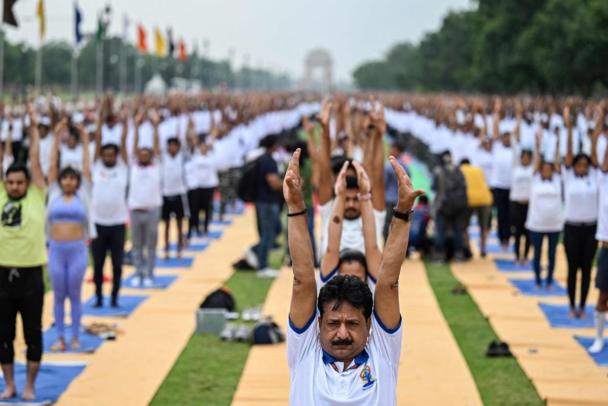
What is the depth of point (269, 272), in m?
13.883
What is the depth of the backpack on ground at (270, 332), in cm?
990.6
